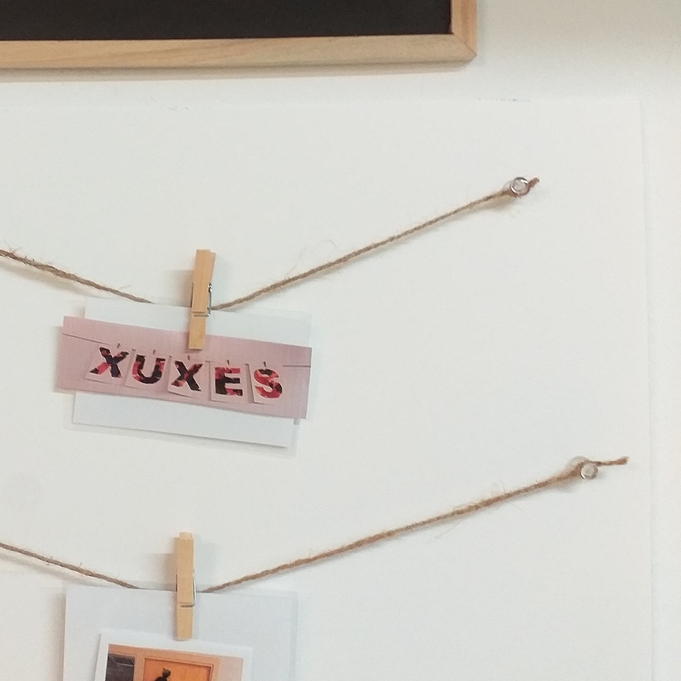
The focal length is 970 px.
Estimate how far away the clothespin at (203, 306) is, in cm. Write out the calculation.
Endpoints: (206, 249), (193, 350)
Physical size ≈ 7.0 cm
Size in pixels = √((206 − 193)² + (350 − 249)²) = 102 px
Distance from the camera = focal length × physical size / size in pixels = 970 × 7.0 / 102 = 66.6 cm
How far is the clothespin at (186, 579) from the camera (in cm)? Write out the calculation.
Endpoints: (184, 532), (185, 640)
Physical size ≈ 7.3 cm
Size in pixels = √((185 − 184)² + (640 − 532)²) = 108 px
Distance from the camera = focal length × physical size / size in pixels = 970 × 7.3 / 108 = 65.6 cm
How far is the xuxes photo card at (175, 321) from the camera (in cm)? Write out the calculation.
Endpoints: (84, 313), (309, 339)
Physical size ≈ 15.5 cm
Size in pixels = √((309 − 84)² + (339 − 313)²) = 226 px
Distance from the camera = focal length × physical size / size in pixels = 970 × 15.5 / 226 = 66.5 cm
